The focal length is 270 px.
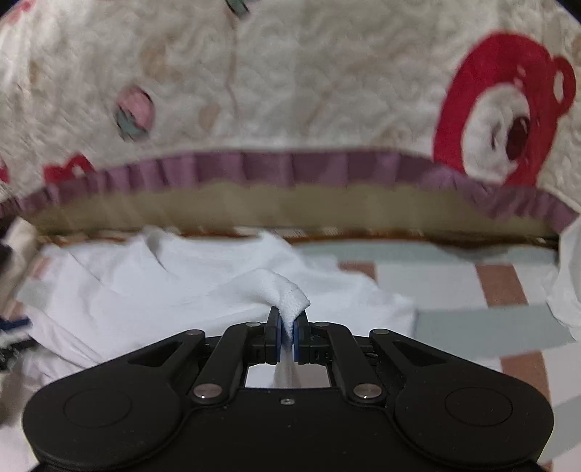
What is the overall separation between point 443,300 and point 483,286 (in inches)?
2.54

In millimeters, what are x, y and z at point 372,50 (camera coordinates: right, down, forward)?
(74, -172, 173)

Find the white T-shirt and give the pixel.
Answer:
(218, 289)

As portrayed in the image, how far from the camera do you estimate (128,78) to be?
0.217m

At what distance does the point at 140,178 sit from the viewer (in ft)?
1.044

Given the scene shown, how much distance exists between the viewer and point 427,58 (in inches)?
6.45

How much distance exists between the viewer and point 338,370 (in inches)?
2.65

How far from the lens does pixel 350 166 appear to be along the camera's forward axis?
0.865 ft

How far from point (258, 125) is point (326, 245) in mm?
170

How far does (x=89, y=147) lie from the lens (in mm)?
291

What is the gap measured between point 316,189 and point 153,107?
0.686ft

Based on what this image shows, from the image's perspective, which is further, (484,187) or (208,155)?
(208,155)

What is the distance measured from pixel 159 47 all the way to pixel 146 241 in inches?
10.07

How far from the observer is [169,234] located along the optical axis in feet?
1.215

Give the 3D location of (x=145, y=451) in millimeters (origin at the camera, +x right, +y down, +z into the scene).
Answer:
(-26, 36, 35)

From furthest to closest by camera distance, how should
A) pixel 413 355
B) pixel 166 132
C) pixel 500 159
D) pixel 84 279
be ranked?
pixel 84 279 > pixel 166 132 > pixel 500 159 > pixel 413 355

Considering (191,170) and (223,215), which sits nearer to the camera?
(191,170)

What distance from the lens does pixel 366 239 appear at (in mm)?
341
